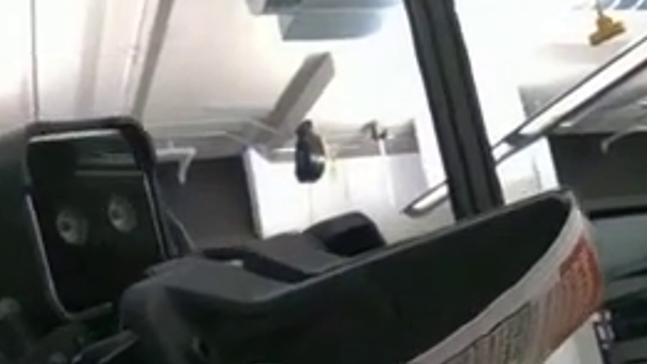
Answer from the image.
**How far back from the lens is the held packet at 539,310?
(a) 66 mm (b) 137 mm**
b

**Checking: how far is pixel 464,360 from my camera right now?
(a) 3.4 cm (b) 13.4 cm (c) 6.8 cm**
b

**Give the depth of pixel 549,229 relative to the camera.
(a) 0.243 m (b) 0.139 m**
b

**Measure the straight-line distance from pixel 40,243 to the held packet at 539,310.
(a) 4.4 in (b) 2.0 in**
a

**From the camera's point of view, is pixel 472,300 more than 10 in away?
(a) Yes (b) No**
b

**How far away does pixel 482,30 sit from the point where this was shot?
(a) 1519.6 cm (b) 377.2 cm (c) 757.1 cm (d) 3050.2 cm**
b

